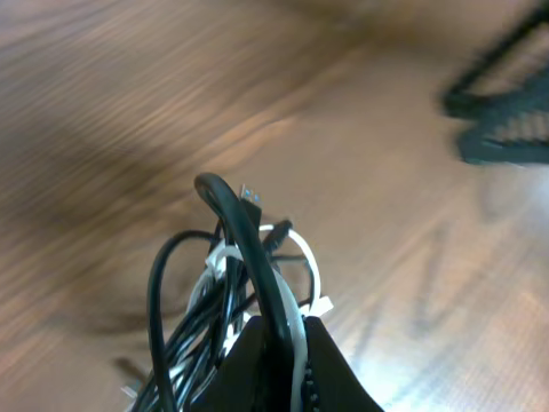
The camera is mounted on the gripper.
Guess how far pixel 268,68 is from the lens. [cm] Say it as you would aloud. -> thirty-eight centimetres
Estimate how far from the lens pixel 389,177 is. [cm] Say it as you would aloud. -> thirty-eight centimetres
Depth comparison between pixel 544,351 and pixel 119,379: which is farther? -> pixel 544,351
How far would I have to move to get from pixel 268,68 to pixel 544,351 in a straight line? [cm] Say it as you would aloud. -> forty centimetres
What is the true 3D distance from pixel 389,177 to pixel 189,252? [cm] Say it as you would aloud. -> twenty-one centimetres
